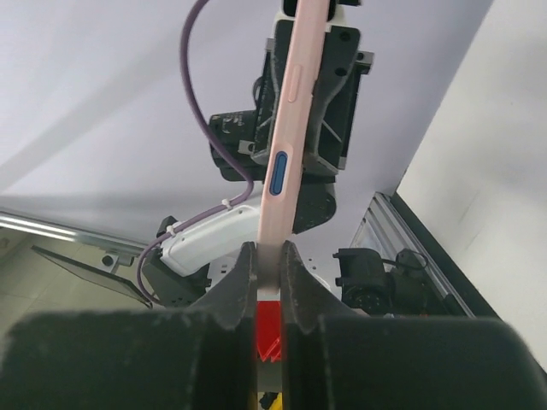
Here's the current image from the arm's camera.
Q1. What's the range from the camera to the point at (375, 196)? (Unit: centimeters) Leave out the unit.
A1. 77.6

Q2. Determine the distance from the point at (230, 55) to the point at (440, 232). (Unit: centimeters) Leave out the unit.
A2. 48.8

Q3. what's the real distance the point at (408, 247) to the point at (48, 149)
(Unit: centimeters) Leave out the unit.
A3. 76.9

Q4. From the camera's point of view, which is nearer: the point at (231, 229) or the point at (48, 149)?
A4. point at (231, 229)

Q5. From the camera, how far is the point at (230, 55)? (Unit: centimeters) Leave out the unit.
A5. 62.6

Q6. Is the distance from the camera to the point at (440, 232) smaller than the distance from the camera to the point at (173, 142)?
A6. Yes.

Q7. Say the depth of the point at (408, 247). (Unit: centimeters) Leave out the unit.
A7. 59.4

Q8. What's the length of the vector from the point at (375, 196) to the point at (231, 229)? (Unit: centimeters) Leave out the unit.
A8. 47.8

